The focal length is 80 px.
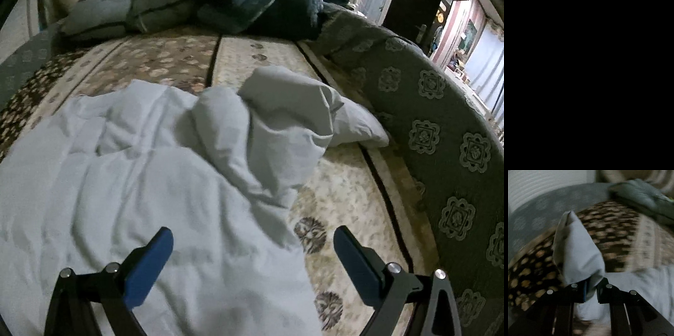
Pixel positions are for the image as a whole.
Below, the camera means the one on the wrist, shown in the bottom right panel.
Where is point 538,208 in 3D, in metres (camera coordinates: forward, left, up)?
(0.326, 0.308, 0.258)

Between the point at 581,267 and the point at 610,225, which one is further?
the point at 610,225

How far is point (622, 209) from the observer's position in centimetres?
62.5

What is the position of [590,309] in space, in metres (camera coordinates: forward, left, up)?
(0.203, 0.003, -0.180)

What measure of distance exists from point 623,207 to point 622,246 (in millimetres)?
533

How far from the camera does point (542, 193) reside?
303mm

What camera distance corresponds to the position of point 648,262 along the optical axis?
308mm

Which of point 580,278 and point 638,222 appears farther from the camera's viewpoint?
point 638,222

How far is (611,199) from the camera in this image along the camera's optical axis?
0.79 m

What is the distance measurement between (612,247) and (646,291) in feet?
0.81

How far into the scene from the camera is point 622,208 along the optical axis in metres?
0.63

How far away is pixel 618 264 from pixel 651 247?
0.826 feet

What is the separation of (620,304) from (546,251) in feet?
1.22

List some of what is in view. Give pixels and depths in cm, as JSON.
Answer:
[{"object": "dark floral cover", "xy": [534, 269], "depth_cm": 27.8}]

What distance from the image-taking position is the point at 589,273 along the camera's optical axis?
0.09m

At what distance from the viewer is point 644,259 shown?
0.32 meters

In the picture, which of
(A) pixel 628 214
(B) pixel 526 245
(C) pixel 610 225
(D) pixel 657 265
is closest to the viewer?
(D) pixel 657 265

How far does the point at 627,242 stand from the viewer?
0.38 m
